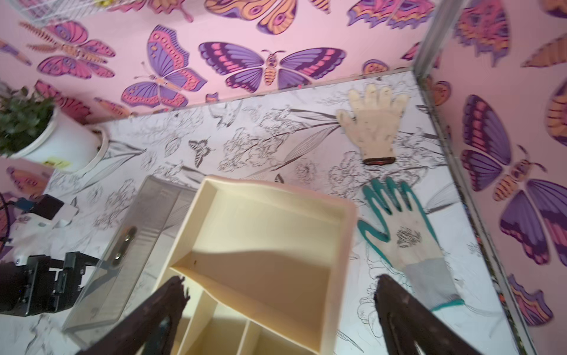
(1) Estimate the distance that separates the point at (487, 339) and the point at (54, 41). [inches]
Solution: 41.3
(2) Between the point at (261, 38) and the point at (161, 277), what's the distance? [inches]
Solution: 20.0
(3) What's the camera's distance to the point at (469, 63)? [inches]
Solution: 15.7
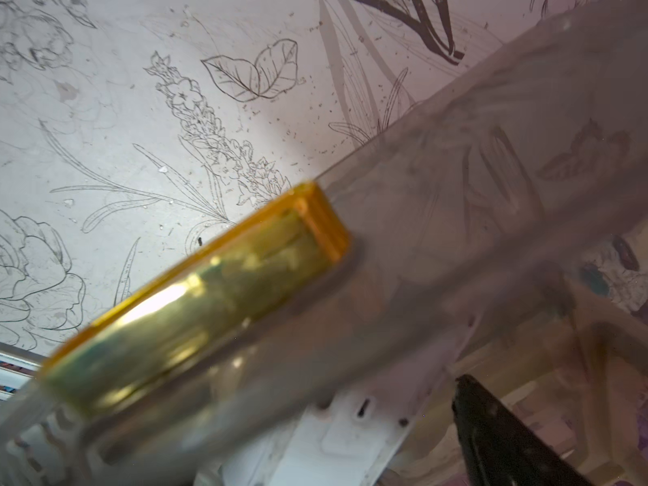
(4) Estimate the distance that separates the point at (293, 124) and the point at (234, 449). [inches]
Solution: 7.6
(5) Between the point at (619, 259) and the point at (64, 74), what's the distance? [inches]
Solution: 22.8
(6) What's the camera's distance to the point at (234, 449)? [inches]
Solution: 3.6
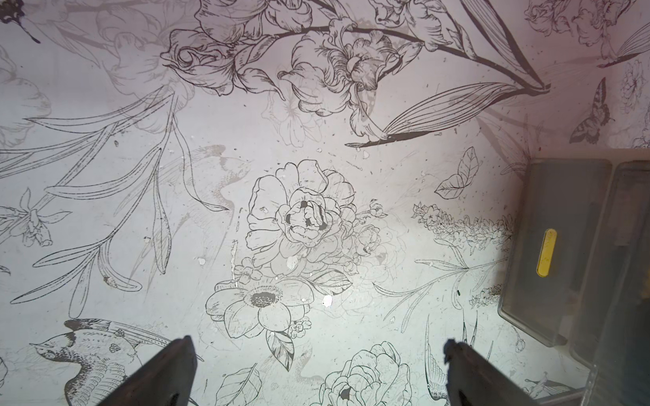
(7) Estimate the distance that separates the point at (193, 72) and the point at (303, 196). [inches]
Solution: 5.0
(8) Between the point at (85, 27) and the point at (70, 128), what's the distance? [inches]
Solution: 2.5
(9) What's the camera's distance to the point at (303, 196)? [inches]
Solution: 9.7
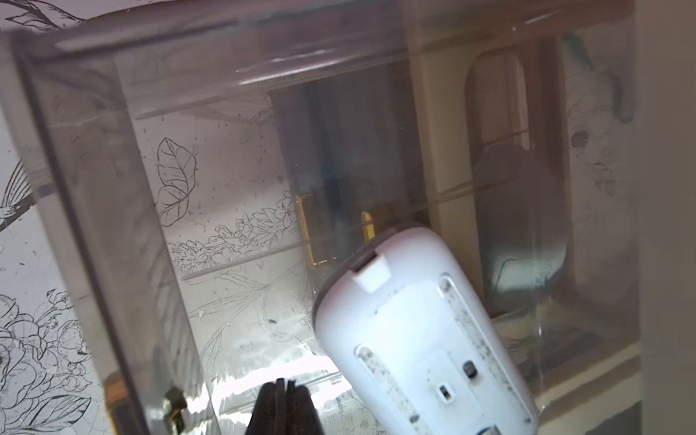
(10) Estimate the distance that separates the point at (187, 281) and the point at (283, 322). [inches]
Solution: 3.5
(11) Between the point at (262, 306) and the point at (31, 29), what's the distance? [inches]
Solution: 9.8
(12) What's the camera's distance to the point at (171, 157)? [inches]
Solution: 9.8
